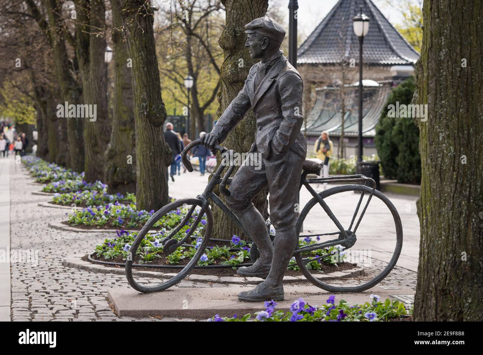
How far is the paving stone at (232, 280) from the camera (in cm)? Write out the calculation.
Opposite edges: (219, 279), (245, 281)
True size ≈ 25.2 cm
Size in the image = √((245 - 219)² + (281 - 279)²) = 26 px
Focal length ≈ 700 px
Depth = focal length × true size / size in the image = 700 × 25.2 / 26 = 678.5 cm
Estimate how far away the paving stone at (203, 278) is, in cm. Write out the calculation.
Opposite edges: (187, 277), (219, 279)
True size ≈ 31.5 cm
Size in the image = √((219 - 187)² + (279 - 277)²) = 32 px
Depth = focal length × true size / size in the image = 700 × 31.5 / 32 = 689.1 cm
